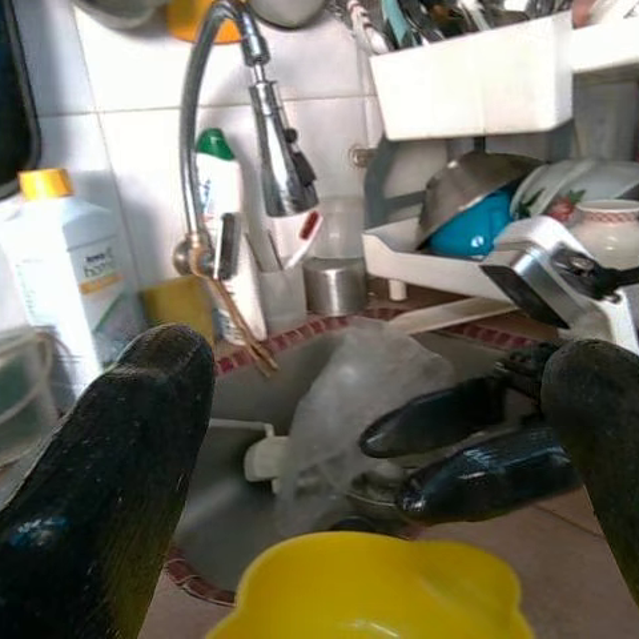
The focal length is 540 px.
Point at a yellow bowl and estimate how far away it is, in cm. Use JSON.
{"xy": [373, 589], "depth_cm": 23.5}
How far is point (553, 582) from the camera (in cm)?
27.9
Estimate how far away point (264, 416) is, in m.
0.645
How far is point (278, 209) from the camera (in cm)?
49.0
